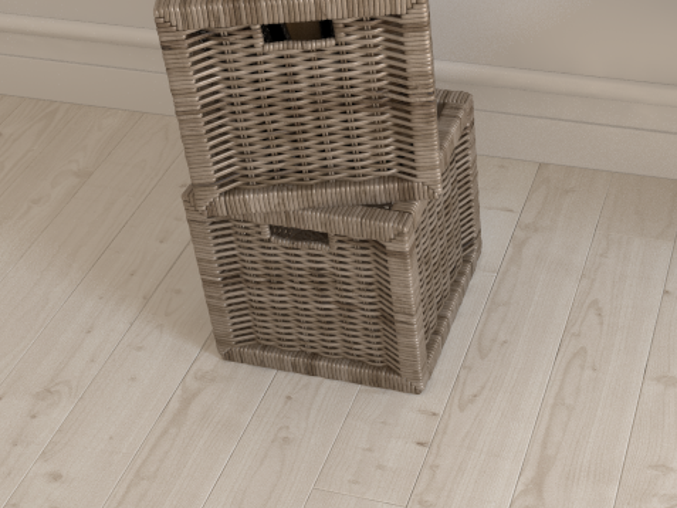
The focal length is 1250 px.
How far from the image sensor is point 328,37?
1.32 m

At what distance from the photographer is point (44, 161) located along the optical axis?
2029 mm

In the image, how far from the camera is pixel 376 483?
146 cm

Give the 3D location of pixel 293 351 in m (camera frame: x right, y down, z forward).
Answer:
(-0.06, 0.12, 1.60)

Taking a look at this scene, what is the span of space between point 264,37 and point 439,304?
0.46 meters

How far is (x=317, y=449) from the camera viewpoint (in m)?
1.51

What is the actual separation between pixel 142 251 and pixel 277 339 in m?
0.33

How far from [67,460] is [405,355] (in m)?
0.42

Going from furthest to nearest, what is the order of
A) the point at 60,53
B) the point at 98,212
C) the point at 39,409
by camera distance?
the point at 60,53 → the point at 98,212 → the point at 39,409

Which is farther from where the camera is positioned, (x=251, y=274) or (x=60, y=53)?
(x=60, y=53)

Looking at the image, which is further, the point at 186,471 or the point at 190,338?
the point at 190,338

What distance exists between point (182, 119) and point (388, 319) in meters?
0.35

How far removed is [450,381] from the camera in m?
1.56

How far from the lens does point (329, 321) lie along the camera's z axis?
154cm

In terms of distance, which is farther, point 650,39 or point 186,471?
point 650,39

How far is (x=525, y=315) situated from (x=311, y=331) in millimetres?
286

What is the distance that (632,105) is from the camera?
5.76 ft

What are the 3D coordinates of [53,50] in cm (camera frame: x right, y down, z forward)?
(-47, -34, 209)

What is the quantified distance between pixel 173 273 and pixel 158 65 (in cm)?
42

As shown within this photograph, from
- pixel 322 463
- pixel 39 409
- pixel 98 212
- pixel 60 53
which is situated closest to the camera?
pixel 322 463

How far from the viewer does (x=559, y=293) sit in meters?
1.66

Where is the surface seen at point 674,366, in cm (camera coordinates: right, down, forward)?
(41, 14, 153)

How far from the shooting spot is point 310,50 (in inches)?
51.1
